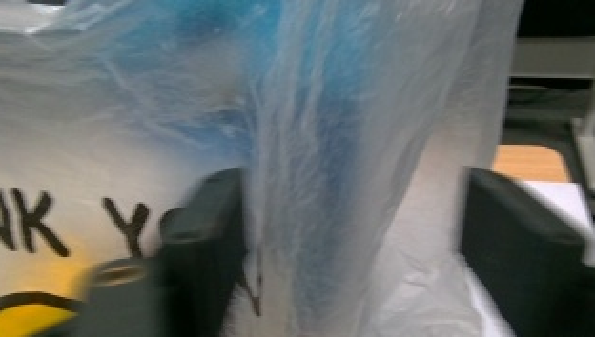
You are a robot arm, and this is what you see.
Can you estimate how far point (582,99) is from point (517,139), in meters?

0.43 m

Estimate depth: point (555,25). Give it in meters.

1.42 m

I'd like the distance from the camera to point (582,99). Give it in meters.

1.73 m

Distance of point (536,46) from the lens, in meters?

1.47 m

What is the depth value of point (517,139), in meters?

1.58 m

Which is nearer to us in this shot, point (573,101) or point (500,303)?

point (500,303)

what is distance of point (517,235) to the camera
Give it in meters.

0.07 m

